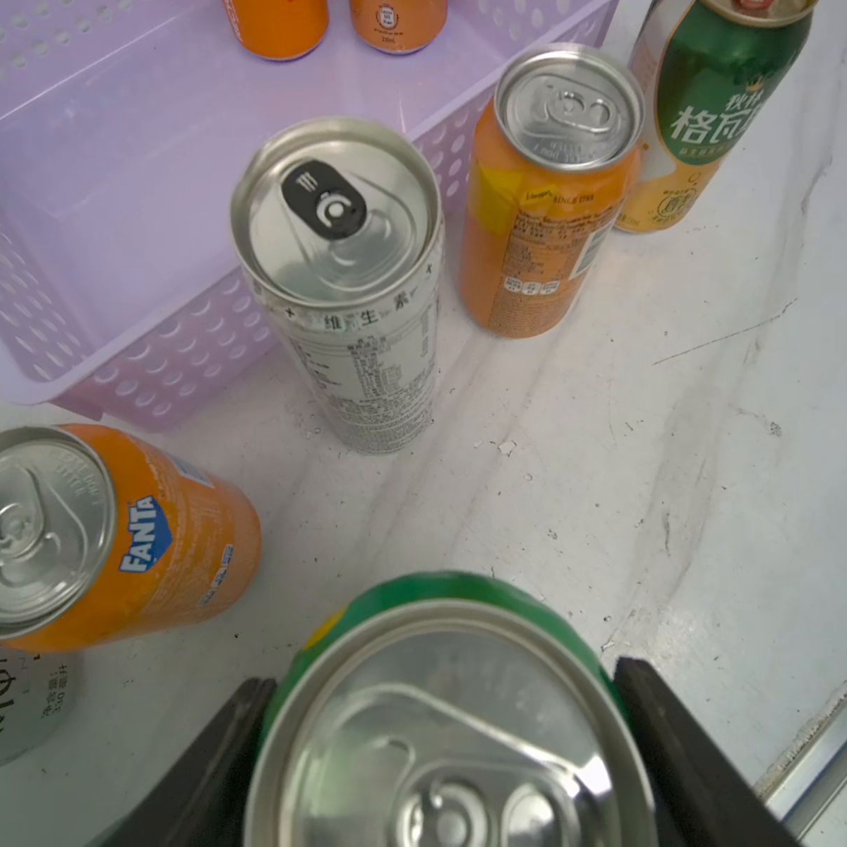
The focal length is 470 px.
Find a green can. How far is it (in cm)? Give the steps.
Position in the image: (449, 741)
Opposite edges: (268, 709), (618, 709)
Size in pixels = 618 - 268 = 350 px
True size ≈ 5.3 cm
Distance = focal length × true size / size in pixels = 470 × 5.3 / 350 = 7.1 cm
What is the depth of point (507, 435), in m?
0.250
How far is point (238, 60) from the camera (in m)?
0.302
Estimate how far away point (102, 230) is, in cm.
27.0
